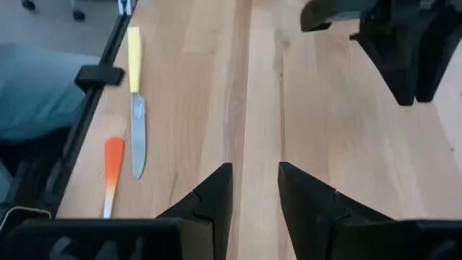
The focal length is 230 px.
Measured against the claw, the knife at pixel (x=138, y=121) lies left.
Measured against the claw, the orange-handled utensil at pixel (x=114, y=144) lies left.
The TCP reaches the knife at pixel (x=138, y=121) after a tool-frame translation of 0.120 m to the left, 0.031 m down and 0.165 m forward.
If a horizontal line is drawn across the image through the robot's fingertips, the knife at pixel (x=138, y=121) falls above it.
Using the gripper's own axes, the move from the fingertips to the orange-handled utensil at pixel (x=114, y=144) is 0.144 m to the left, 0.051 m down and 0.145 m forward.
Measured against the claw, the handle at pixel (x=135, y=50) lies left.
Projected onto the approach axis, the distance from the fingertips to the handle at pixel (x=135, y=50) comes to 0.238 m.
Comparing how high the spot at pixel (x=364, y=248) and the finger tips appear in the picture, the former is lower.
